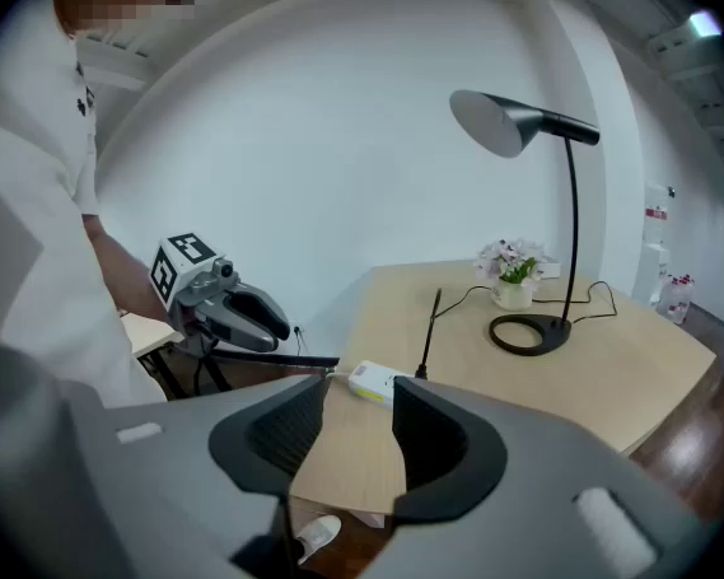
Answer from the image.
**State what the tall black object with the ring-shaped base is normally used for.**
Lighting a desk or table

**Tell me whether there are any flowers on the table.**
Yes, there are.

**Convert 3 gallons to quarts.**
Three gallons is equal to 12 quarts.

**How much extra depth does the plug at [420, 369] have over the spot at [377, 382]? In cm, please. Just the number.**
5.3

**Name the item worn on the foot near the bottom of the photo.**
A white shoe

